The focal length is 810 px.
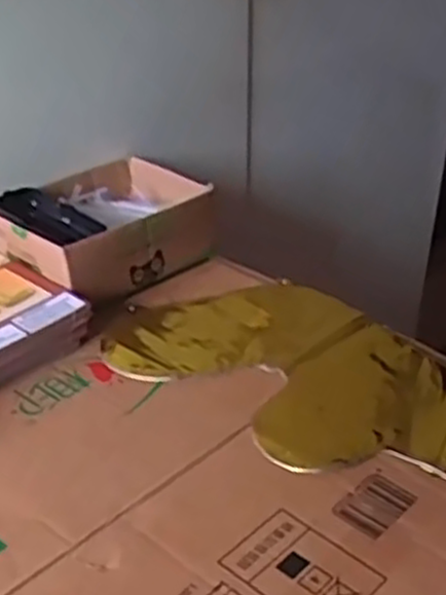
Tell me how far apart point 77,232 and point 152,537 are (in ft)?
1.210

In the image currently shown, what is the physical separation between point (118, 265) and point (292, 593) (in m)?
0.390

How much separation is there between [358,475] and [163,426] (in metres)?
0.155

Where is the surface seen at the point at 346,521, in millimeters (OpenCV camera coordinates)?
(86, 155, 542)

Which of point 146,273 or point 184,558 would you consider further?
point 146,273

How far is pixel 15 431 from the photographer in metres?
0.627

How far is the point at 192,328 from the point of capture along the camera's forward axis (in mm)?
737

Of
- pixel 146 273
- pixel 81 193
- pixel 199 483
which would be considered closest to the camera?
pixel 199 483

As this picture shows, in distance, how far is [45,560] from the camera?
505 mm

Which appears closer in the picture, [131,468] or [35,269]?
[131,468]

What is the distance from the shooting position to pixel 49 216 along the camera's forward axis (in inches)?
32.38

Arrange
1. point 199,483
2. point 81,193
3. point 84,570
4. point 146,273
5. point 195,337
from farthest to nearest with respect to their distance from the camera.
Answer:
point 81,193 → point 146,273 → point 195,337 → point 199,483 → point 84,570

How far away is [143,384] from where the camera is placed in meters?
0.675

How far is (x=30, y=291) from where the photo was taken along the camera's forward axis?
2.456 ft

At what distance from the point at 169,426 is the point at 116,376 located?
8.5cm

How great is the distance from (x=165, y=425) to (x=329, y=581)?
19.1 centimetres

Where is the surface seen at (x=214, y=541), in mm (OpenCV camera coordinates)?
(-7, 162, 523)

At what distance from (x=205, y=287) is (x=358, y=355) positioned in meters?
0.219

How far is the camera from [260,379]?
680 millimetres

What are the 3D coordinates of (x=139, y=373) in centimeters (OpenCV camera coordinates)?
(-7.0, 6.5, 68.6)

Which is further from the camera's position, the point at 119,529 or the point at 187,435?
the point at 187,435

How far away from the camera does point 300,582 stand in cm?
49.4

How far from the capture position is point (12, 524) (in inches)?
21.22
